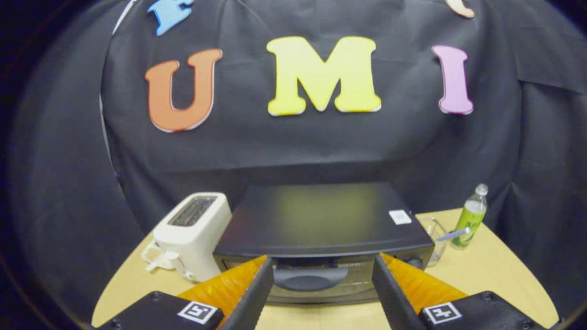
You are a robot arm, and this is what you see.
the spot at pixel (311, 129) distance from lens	70.3 cm.
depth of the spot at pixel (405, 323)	6.0 cm.
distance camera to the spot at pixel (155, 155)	72.9 cm.
